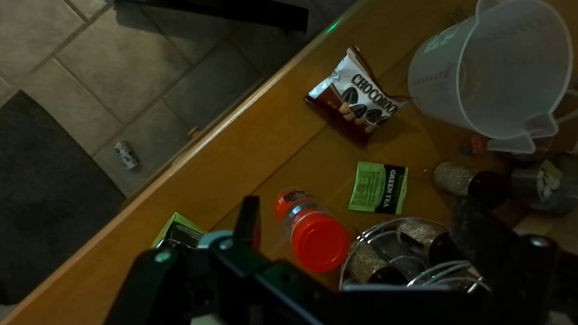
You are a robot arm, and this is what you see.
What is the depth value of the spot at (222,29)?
1256 millimeters
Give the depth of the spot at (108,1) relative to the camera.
1184 millimeters
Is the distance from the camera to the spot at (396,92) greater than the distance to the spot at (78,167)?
no
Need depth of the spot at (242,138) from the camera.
431 millimeters
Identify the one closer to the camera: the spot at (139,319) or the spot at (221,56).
the spot at (139,319)
